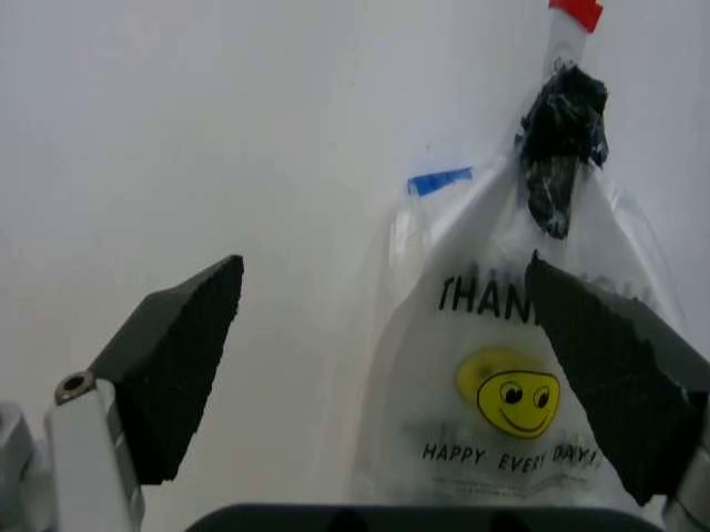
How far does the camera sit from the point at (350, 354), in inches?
~16.2 in
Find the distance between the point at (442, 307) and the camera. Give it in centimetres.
~36.4 cm
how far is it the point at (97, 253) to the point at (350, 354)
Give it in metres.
~0.275 m
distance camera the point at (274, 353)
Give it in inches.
~15.8 in
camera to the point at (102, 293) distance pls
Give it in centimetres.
~37.2 cm
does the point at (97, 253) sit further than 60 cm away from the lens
nope
